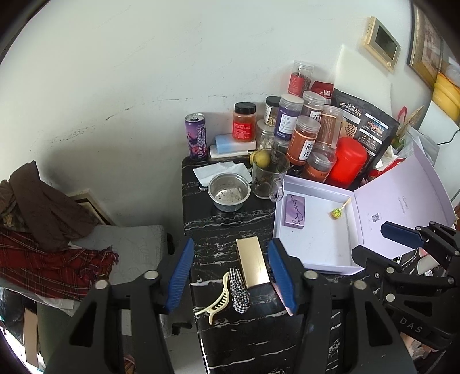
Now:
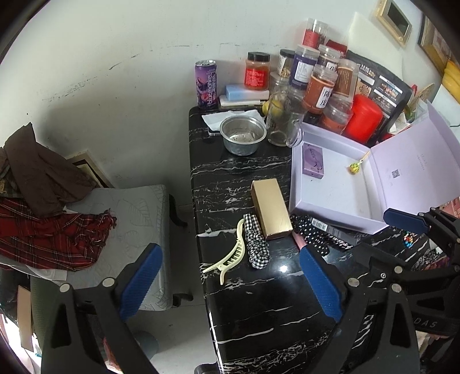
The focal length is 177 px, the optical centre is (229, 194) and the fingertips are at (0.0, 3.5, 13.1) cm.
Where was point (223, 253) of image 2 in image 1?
[211, 300]
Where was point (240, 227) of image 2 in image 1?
[226, 279]
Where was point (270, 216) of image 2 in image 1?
[251, 271]
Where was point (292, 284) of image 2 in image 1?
[270, 323]
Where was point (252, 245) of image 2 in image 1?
[235, 294]
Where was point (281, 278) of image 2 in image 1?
[261, 319]
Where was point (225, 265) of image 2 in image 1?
[213, 309]
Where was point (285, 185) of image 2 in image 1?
[267, 239]
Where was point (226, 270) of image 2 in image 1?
[214, 313]
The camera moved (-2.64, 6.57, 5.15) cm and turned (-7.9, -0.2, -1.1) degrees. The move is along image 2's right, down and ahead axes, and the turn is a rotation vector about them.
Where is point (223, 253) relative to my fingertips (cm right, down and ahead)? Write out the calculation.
Match in image 1: (211, 300)
Lens distortion: too large to triangulate
Depth by eye ≈ 27.8 cm
Right of the camera ≈ -1.0 cm
Down from the camera ≈ 9.6 cm
Offset = (right, down, depth) − fingertips = (-1.0, 9.6, 27.8) − (0.0, 3.5, 13.1) = (-1.0, 6.1, 14.7) cm
If I closed now, would that point be between the fingertips? no
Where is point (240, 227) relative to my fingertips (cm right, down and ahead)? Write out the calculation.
Match in image 1: (226, 279)
Lens distortion: too large to triangulate
Depth by eye ≈ 28.5 cm
Right of the camera = (x − centre x) × depth ÷ focal length = (240 − 229) × 28.5 ÷ 177 = 1.8 cm
Down from the camera = (y − centre y) × depth ÷ focal length = (227 − 194) × 28.5 ÷ 177 = 5.3 cm
Offset = (right, down, depth) − fingertips = (1.8, 5.3, 28.5) − (0.0, 3.5, 13.1) = (1.8, 1.8, 15.4) cm
If I closed now, would that point be between the fingertips? no
